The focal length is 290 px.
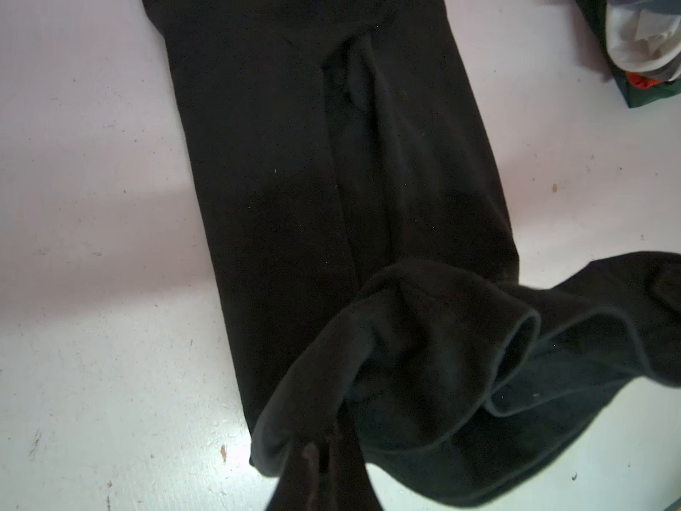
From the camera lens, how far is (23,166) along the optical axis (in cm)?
15.5

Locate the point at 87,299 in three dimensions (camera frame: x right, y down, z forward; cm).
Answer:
(-15.6, 2.5, 16.3)

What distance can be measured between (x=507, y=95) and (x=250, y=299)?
292 millimetres

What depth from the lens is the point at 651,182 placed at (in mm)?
343

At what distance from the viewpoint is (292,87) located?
0.19 meters

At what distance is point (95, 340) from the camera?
0.16m

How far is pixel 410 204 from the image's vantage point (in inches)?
9.04

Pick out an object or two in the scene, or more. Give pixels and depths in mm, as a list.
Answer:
- black t-shirt (302, 177): 200 mm

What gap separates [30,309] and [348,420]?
0.653 ft

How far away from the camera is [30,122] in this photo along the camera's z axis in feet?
0.52

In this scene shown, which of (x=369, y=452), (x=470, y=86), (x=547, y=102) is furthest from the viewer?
(x=547, y=102)

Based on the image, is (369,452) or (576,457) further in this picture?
(576,457)

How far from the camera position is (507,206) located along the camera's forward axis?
0.28 meters

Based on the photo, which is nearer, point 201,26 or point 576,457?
point 201,26

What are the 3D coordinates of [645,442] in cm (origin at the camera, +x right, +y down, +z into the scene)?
(30.0, 17.3, 31.6)

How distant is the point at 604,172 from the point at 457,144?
190 mm

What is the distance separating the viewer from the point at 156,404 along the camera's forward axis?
0.568 feet

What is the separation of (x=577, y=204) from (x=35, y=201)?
1.453ft
